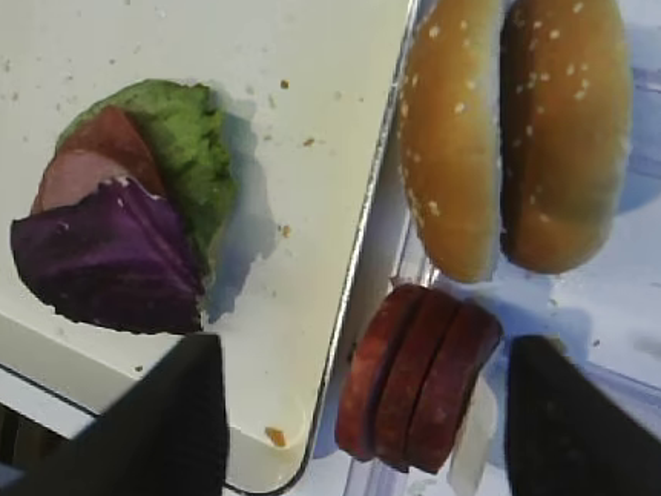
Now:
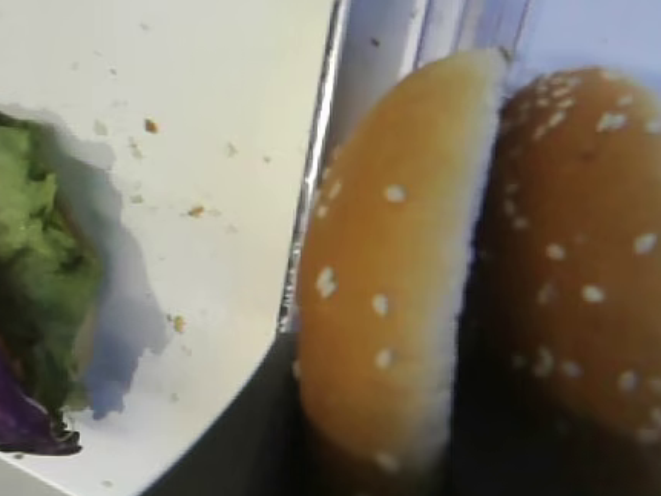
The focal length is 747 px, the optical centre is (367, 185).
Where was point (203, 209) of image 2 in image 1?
[313, 140]
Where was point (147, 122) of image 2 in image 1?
[283, 81]
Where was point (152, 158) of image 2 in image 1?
[282, 108]
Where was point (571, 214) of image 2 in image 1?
[543, 7]
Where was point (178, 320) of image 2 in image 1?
[286, 228]
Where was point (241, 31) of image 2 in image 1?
[352, 16]
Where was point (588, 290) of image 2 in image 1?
[551, 34]
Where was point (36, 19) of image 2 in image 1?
[216, 19]
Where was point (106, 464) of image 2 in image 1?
hidden
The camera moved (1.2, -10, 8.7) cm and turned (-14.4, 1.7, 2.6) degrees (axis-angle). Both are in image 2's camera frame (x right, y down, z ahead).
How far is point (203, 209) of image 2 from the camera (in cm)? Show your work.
Match in image 1: (313, 140)
Lens distortion: small
With the camera's turn undone = (313, 140) rotated by (14.4, -1.7, -2.6) degrees = (281, -53)
Parallax in y = -53 - 209 = -262 px
Pixels from centre = -53 - 185 = -238 px
Depth = (focal length · move down - pixels from centre · move ahead) / parallax = (747 · (-10) - (-238) · 8.7) / (-262) = (-7470 - (-2070.6)) / (-262) = -5399.4 / (-262) = 20.6 cm
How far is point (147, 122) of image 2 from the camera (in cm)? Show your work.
Match in image 1: (283, 81)
Lens distortion: small
With the camera's turn undone = (283, 81) rotated by (14.4, -1.7, -2.6) degrees = (244, -118)
Parallax in y = -118 - 122 = -240 px
Pixels from centre = -118 - 185 = -303 px
Depth = (focal length · move down - pixels from centre · move ahead) / parallax = (747 · (-10) - (-303) · 8.7) / (-240) = (-7470 - (-2636.1)) / (-240) = -4833.9 / (-240) = 20.1 cm
